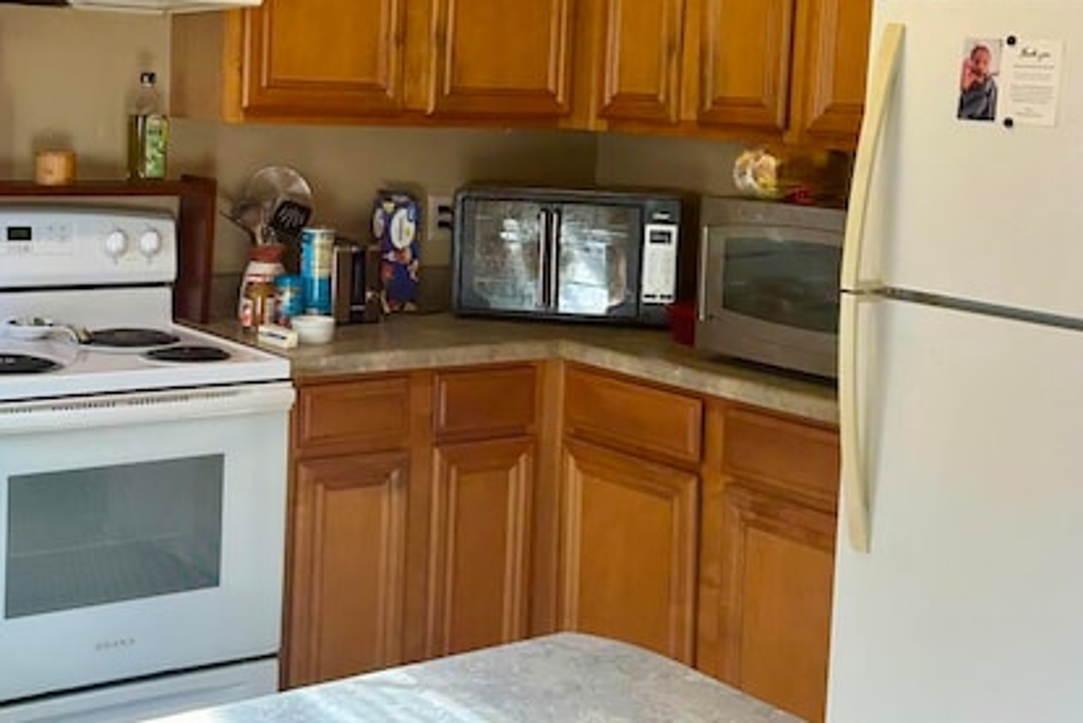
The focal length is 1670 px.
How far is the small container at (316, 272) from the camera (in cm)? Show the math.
Opposite edges: (319, 227), (316, 315)
True size ~ 20.3 cm
Size in the image = sqrt((319 - 316)**2 + (315 - 227)**2) = 88 px
Distance from the camera = focal length * true size / size in the image = 1670 * 20.3 / 88 = 385.2 cm
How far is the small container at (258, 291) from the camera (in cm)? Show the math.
Opposite edges: (272, 241), (250, 330)
True size ~ 21.4 cm
Size in the image = sqrt((272 - 250)**2 + (330 - 241)**2) = 92 px
Distance from the camera = focal length * true size / size in the image = 1670 * 21.4 / 92 = 388.5 cm
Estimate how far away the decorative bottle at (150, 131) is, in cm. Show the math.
Opposite edges: (148, 69), (147, 179)
True size ~ 25.3 cm
Size in the image = sqrt((148 - 147)**2 + (179 - 69)**2) = 110 px
Distance from the camera = focal length * true size / size in the image = 1670 * 25.3 / 110 = 384.1 cm
